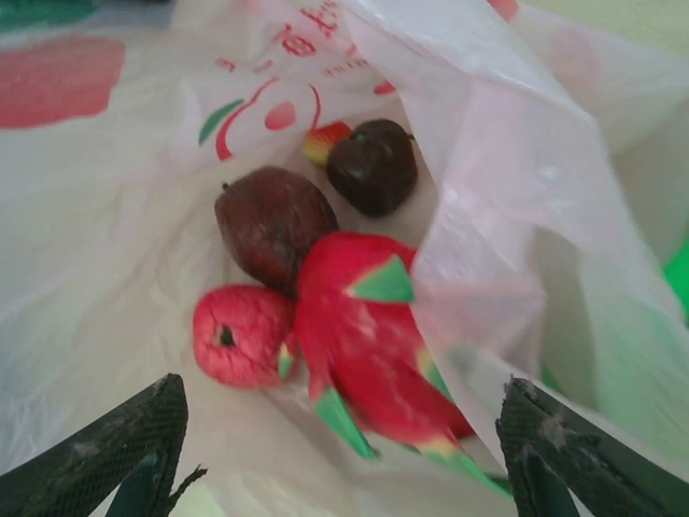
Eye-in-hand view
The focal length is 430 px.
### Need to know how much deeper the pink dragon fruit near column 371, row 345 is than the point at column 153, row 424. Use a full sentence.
The pink dragon fruit near column 371, row 345 is farther from the camera than the point at column 153, row 424 by 100 mm.

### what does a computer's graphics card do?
it processes and renders the images that get shown on the screen.

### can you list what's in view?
dragon fruit, other fruits, plastic bag, gripper fingers

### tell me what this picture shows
a gripper is reaching toward an open plastic bag with a dragon fruit and a few other red and dark brown fruits inside.

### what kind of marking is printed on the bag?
it has red lettering and a red and green fruit-like design.

